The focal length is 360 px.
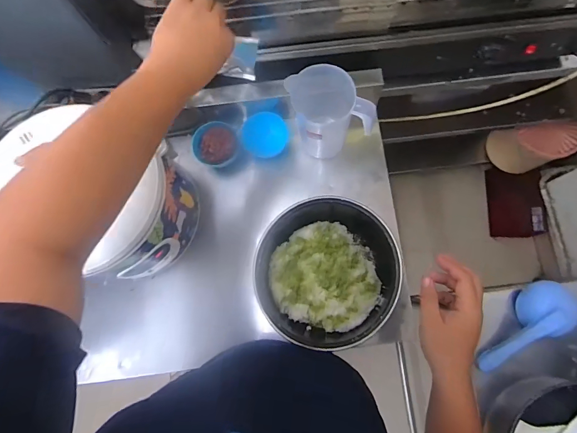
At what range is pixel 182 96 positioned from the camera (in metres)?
0.404

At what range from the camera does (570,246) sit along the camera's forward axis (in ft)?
4.270

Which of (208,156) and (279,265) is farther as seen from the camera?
(208,156)

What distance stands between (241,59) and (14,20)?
39.7 centimetres

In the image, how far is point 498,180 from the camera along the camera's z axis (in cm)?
154.3

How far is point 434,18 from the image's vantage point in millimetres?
711

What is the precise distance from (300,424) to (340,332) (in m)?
0.215

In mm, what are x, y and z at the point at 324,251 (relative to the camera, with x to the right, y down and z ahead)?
(68, 65, 667)

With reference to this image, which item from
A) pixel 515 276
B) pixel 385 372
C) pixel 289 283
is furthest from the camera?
pixel 515 276

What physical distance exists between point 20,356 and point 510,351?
68.2 centimetres

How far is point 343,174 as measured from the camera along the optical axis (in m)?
0.746

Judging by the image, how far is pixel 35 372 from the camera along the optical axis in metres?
0.258

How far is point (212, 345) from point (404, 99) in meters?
0.982

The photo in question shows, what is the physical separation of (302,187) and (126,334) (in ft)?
1.519

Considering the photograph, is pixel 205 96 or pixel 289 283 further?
pixel 205 96

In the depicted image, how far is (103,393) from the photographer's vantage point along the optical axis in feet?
2.001

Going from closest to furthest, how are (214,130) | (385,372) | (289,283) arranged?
(289,283) → (214,130) → (385,372)

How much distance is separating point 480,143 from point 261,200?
1182 mm

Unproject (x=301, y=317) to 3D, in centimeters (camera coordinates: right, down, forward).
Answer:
(2.4, 17.9, 63.2)

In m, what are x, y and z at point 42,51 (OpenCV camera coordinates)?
(-0.498, -0.335, 0.760)

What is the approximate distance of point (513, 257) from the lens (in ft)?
4.980

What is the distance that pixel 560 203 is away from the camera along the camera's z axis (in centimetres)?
133.8

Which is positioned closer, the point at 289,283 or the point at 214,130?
the point at 289,283
